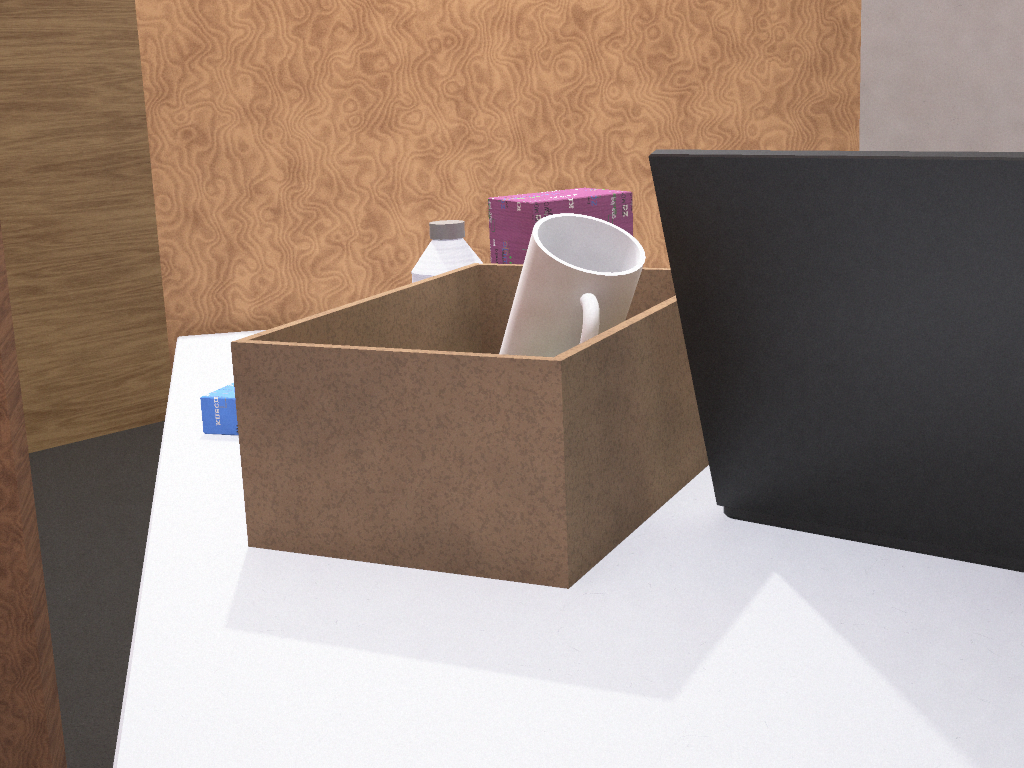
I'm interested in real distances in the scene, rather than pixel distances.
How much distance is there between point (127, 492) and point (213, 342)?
9.165ft

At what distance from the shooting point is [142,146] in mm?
4704

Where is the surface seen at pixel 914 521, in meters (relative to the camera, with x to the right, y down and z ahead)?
(0.213, 0.073, 0.750)

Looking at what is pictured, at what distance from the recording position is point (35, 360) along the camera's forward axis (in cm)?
452.5

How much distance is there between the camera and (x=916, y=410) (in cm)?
71.4

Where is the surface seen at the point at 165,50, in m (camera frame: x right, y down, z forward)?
(-0.346, -0.333, 1.417)

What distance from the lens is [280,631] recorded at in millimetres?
690

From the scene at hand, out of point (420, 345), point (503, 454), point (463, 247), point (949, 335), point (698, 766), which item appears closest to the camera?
point (698, 766)

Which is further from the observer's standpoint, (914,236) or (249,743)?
(914,236)

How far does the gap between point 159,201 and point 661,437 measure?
0.780 meters

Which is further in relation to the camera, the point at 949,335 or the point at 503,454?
the point at 503,454

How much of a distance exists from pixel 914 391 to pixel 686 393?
19.9cm

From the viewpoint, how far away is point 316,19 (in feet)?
4.723

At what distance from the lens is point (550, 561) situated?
731 mm

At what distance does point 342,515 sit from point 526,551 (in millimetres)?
112

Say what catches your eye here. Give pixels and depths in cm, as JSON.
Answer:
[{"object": "mug", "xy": [569, 292], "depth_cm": 86.9}]

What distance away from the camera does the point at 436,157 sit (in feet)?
4.900

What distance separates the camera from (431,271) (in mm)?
1189
